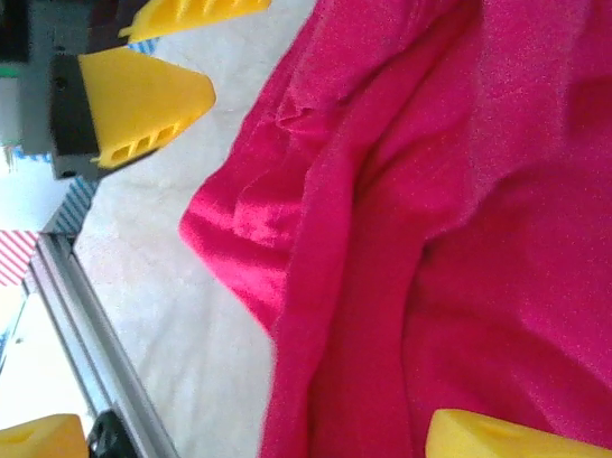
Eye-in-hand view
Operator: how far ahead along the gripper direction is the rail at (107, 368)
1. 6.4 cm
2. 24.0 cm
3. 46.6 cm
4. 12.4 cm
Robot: 2
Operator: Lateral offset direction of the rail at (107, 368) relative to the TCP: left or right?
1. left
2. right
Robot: 1
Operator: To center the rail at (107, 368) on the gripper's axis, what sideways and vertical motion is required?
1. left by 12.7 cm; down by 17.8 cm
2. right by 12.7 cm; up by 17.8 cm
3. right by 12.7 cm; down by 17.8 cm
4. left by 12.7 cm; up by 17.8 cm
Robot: 1
